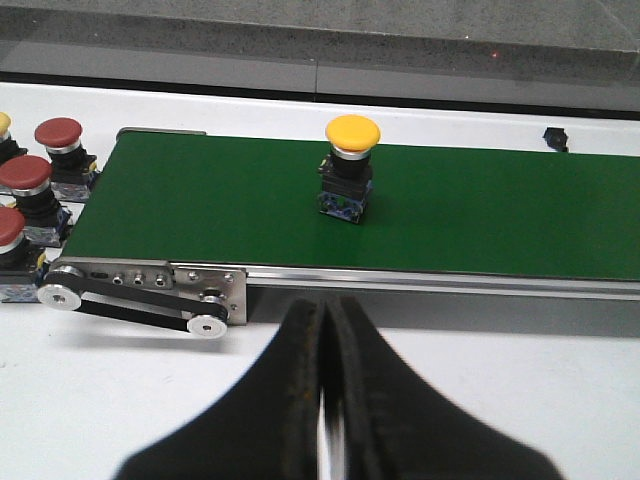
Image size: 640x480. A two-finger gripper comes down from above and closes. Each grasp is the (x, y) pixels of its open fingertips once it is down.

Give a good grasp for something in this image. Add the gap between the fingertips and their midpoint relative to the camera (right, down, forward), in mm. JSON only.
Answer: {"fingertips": [[310, 158], [388, 168]], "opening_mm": 57, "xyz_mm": [20, -39, 353]}

